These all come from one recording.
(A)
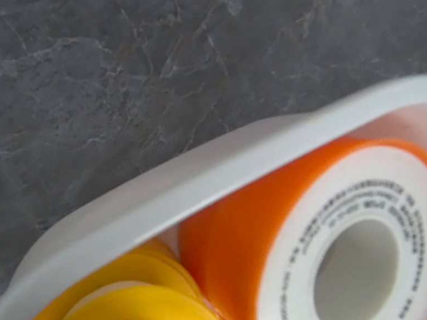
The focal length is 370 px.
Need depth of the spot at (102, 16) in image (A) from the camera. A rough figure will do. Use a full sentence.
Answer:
The picture puts the spot at (102, 16) in image (A) at a depth of 119 millimetres.
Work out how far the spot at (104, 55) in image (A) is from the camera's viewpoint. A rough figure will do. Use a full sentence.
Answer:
The picture puts the spot at (104, 55) in image (A) at a depth of 121 millimetres.
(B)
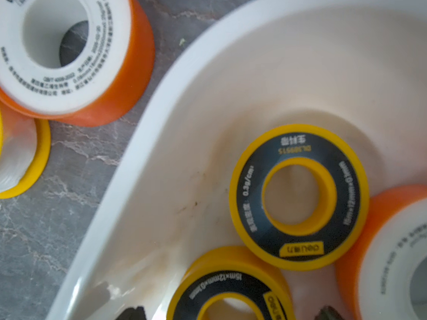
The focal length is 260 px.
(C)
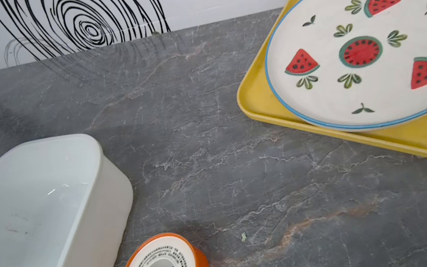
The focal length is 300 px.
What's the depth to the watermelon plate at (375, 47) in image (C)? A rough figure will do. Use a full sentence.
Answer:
Measured from the camera, the watermelon plate at (375, 47) in image (C) is 286 millimetres away.
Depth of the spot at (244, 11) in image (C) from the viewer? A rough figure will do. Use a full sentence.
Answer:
The picture puts the spot at (244, 11) in image (C) at a depth of 462 millimetres.
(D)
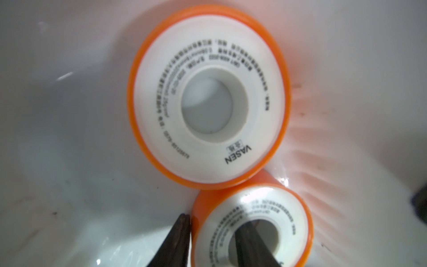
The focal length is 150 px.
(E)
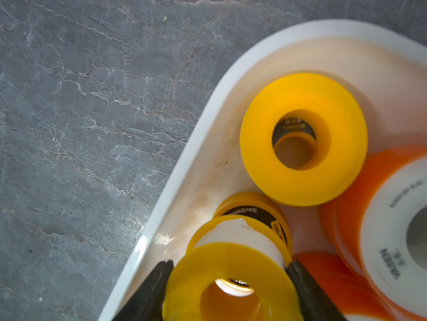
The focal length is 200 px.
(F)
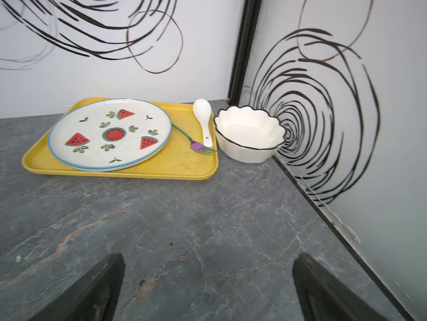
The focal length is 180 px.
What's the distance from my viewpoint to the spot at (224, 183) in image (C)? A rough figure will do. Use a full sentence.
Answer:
The spot at (224, 183) in image (C) sits 291 millimetres from the camera.
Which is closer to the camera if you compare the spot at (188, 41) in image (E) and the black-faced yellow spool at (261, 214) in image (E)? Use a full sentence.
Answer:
Of the two, the spot at (188, 41) in image (E) and the black-faced yellow spool at (261, 214) in image (E), the one nearest the camera is the black-faced yellow spool at (261, 214) in image (E).
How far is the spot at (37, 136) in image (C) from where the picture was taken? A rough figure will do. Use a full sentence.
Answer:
The range from the camera to the spot at (37, 136) in image (C) is 494 millimetres.
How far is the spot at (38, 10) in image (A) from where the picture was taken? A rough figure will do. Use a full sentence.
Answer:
Seen from the camera, the spot at (38, 10) in image (A) lies at a depth of 110 millimetres.
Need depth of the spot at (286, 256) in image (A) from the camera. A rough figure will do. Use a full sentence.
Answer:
The camera sees the spot at (286, 256) in image (A) at a depth of 96 millimetres.
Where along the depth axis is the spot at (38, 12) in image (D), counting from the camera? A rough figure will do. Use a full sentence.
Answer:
From the lens, the spot at (38, 12) in image (D) is about 68 millimetres away.
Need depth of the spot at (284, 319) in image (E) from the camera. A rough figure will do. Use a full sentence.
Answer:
The depth at the spot at (284, 319) in image (E) is 73 millimetres.
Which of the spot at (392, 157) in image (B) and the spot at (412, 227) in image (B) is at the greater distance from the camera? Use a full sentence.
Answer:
From the camera's viewpoint, the farther of the spot at (392, 157) in image (B) and the spot at (412, 227) in image (B) is the spot at (392, 157) in image (B).
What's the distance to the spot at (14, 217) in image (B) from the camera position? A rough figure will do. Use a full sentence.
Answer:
The camera is separated from the spot at (14, 217) in image (B) by 140 millimetres.
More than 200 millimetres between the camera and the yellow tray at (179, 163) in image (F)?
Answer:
Yep.
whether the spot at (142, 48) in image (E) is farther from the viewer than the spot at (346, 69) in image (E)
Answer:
Yep.
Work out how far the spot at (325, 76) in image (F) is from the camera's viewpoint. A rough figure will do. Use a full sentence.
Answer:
Seen from the camera, the spot at (325, 76) in image (F) lies at a depth of 302 millimetres.
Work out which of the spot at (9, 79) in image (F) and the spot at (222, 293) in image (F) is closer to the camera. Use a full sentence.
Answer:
The nearer to the camera, of the spot at (9, 79) in image (F) and the spot at (222, 293) in image (F), is the spot at (222, 293) in image (F).
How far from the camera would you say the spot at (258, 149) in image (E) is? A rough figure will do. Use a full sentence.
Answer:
The camera sees the spot at (258, 149) in image (E) at a depth of 94 millimetres.
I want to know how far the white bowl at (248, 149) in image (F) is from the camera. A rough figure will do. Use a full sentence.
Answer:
Measured from the camera, the white bowl at (248, 149) in image (F) is 302 millimetres away.
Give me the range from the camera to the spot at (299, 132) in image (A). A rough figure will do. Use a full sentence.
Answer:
The picture puts the spot at (299, 132) in image (A) at a depth of 80 millimetres.
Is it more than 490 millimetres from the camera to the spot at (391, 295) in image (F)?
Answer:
Nope.
